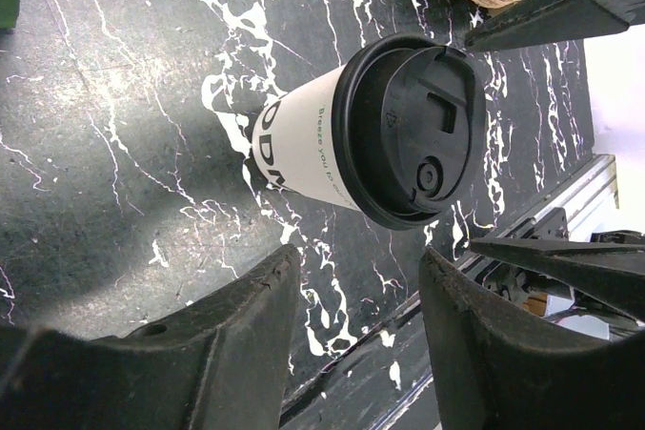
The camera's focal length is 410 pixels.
Question: Is the black lid on the left or right of the gripper as seen in the photo?
Answer: right

Question: Along the direction of approach, how far does the black lid lie ahead of the tips? (Unit: m)
Answer: roughly 0.047 m

